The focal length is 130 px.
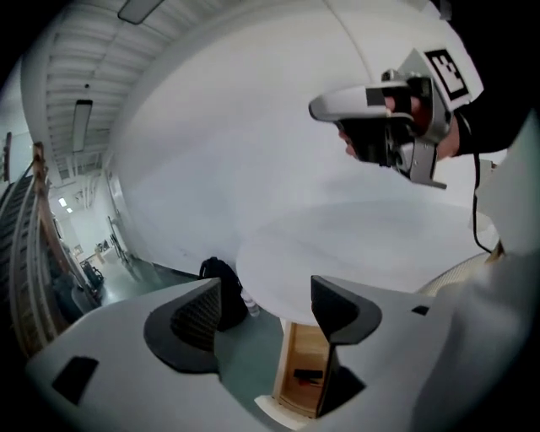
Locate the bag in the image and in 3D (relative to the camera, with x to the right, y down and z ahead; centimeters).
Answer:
(225, 283), at (-33.0, 52.6, 89.7)

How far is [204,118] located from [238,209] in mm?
672

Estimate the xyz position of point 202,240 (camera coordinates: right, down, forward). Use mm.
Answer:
(-600, 222, 1072)

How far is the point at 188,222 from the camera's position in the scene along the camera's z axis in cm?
104.5

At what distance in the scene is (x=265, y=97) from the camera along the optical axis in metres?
0.55

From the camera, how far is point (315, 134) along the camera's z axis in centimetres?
56.2

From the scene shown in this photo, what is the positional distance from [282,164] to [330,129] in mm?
310

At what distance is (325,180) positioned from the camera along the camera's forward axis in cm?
63.2

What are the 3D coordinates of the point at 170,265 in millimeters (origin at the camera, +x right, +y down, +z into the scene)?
(-1429, 727, 1520)

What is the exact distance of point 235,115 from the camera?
2.054 ft

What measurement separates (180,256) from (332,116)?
174.8 centimetres

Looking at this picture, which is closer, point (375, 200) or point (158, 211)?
point (375, 200)

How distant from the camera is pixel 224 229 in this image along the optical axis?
950 millimetres

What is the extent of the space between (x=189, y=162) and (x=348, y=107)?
104.0 centimetres

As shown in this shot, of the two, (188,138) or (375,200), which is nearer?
(375,200)

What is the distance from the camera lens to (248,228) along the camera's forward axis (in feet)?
2.88

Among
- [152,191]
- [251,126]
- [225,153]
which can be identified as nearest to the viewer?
[251,126]

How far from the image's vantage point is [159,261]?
164.4 cm

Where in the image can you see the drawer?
(295, 346)
